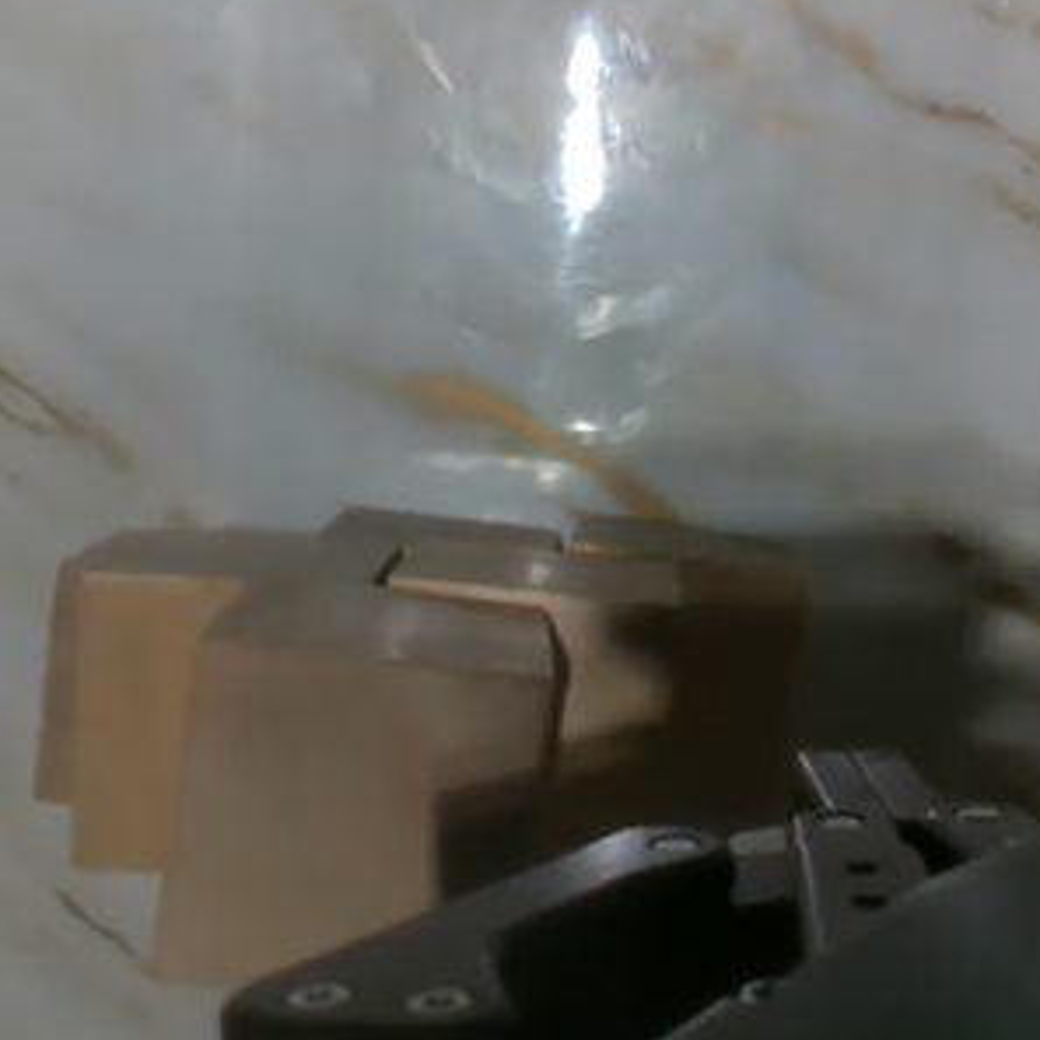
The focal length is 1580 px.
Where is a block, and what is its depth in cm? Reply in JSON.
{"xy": [376, 695], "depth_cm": 26.2}
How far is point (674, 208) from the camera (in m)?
0.426
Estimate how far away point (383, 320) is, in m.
0.430
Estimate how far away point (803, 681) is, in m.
0.435
